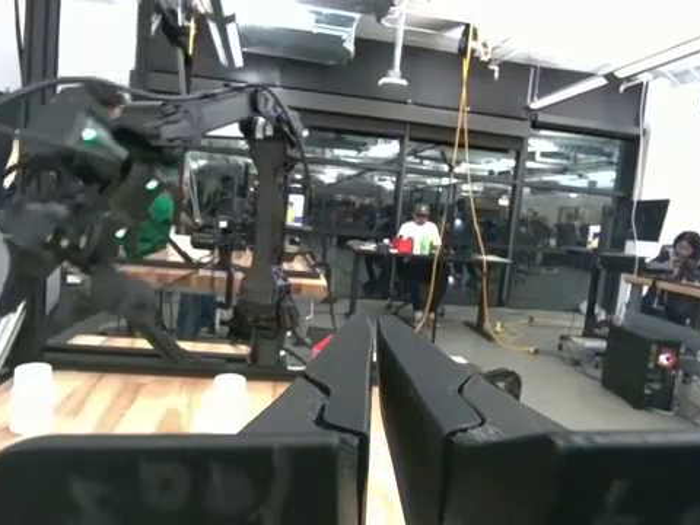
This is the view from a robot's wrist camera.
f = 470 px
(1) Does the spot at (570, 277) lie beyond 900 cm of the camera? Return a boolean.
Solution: false
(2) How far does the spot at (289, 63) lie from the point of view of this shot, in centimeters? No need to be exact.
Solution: roughly 433 cm
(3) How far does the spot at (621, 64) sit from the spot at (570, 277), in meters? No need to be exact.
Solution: roughly 2.04 m
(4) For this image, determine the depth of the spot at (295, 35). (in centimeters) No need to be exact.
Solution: roughly 374 cm
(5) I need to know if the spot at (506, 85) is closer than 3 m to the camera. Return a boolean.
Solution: false
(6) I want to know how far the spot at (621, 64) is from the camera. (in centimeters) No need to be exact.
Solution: roughly 390 cm
